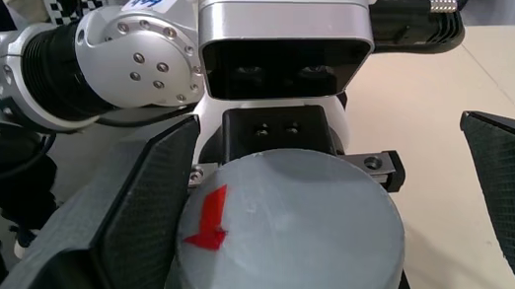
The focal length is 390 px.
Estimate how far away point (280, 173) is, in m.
0.091
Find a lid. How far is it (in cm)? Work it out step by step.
Location: (289, 239)
Endpoints: (177, 245), (404, 245)
Apparent span = 404 - 177 = 227 px
True span ≈ 4.5 cm
Depth = focal length * true span / apparent span = 390 * 4.5 / 227 = 7.7 cm
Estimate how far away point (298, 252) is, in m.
0.075
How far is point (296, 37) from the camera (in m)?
0.091
